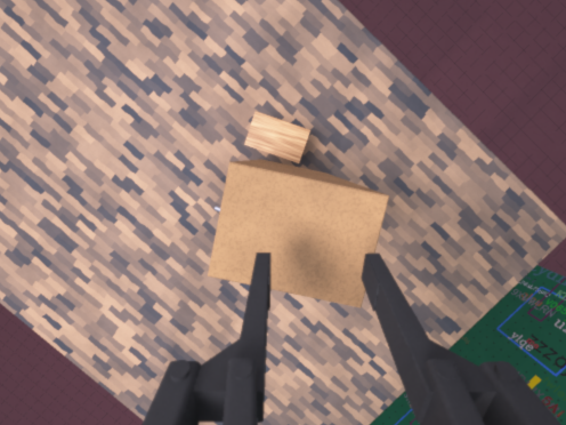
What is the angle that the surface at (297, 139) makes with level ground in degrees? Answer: 0 deg
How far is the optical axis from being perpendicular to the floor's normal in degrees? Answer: 79 deg
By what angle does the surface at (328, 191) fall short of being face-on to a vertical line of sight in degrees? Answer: 1 deg
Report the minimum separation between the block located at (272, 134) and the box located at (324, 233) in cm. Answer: 0.5 cm
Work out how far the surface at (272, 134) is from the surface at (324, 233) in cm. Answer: 18.3 cm
